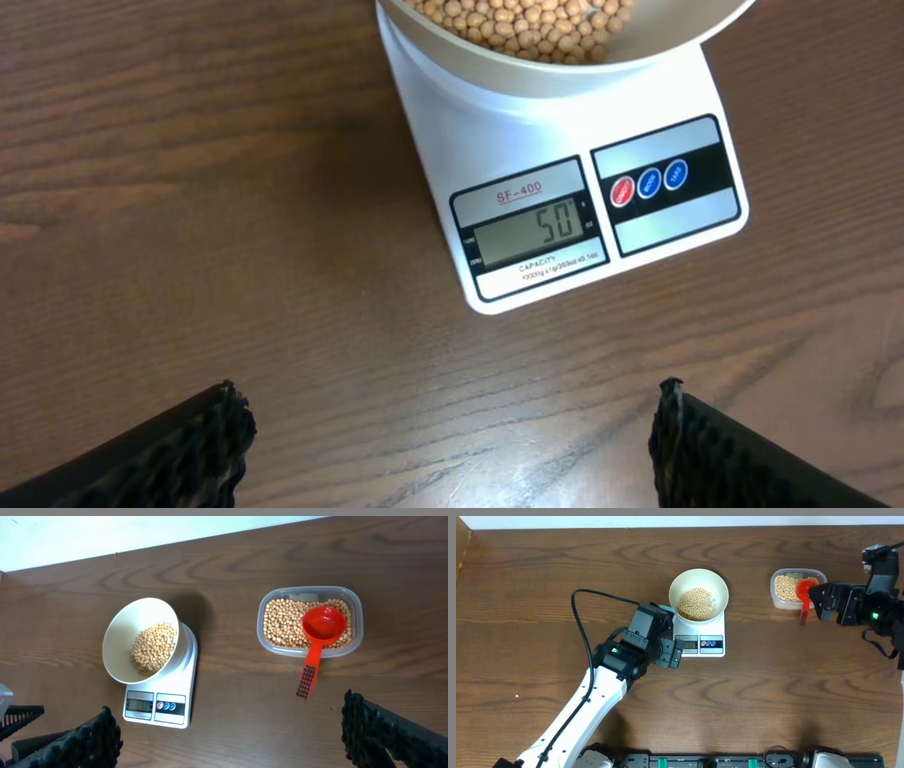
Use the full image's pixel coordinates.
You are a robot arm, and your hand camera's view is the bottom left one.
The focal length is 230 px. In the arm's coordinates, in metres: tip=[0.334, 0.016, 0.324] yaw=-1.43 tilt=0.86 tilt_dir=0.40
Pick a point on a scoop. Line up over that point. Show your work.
Scoop: at (322, 623)
Where the gripper would land: (278, 732)
Error right in the image ≈ 0.089 m
Error up in the image ≈ 0.165 m
Image right, in the arm's axes = (cos(yaw), sin(yaw)) = (cos(-1.43), sin(-1.43)) = (0.140, -0.990)
Image up, in the arm's axes = (-sin(yaw), cos(yaw)) = (0.990, 0.140)
Move = error right * image right + error up * image up = 0.089 * (0.140, -0.990) + 0.165 * (0.990, 0.140) = (0.176, -0.065) m
Goal = tip + move = (0.334, 0.016) + (0.176, -0.065) = (0.510, -0.049) m
Length of the move = sqrt(0.176^2 + (-0.065)^2) = 0.188 m
Lined up to begin with (within 0.02 m)? 0.188 >= 0.02, so no
